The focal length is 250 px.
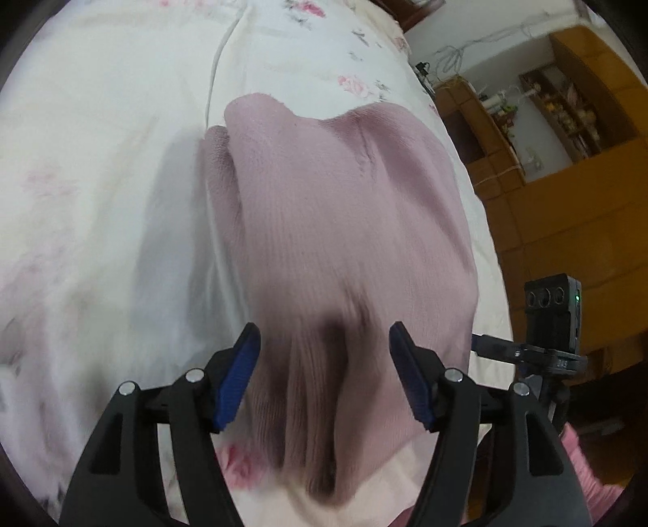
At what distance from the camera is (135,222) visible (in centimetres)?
10.3

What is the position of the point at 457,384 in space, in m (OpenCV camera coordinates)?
(0.044, 0.039, 0.067)

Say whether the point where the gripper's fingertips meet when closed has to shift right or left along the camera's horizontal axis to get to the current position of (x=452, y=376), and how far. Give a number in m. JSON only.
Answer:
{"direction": "right", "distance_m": 0.044}

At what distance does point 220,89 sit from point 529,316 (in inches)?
15.80

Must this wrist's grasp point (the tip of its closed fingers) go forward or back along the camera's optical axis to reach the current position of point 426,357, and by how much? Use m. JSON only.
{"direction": "back", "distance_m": 0.044}

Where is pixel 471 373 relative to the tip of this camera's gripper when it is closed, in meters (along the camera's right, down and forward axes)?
(0.213, 0.120, 0.163)

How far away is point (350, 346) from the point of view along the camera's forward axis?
12.0 cm

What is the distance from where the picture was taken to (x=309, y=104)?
23.8 centimetres

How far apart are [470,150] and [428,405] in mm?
1932

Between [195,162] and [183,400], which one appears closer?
[183,400]

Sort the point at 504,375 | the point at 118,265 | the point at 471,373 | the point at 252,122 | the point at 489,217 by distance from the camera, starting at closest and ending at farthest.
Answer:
the point at 118,265 < the point at 252,122 < the point at 471,373 < the point at 504,375 < the point at 489,217

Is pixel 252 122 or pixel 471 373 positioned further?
pixel 471 373

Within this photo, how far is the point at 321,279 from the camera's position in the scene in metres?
0.117

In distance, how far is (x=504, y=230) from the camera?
124.7 centimetres

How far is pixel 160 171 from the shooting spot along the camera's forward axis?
4.69 inches

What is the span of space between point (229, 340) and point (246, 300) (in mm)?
24

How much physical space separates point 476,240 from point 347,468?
485mm

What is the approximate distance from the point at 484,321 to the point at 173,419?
458 mm

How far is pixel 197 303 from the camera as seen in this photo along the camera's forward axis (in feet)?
0.370

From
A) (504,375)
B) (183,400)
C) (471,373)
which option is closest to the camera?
(183,400)

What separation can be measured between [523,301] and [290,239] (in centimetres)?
157.0

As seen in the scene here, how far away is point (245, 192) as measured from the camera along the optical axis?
0.117m

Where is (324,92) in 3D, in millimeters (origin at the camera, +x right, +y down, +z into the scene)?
(-2, -230, 270)

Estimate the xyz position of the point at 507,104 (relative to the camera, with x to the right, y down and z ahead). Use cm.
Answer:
(173.0, -153.8, 149.5)

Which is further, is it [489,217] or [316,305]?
[489,217]

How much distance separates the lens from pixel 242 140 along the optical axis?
119mm

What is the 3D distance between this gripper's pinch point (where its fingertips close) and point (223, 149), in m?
0.125
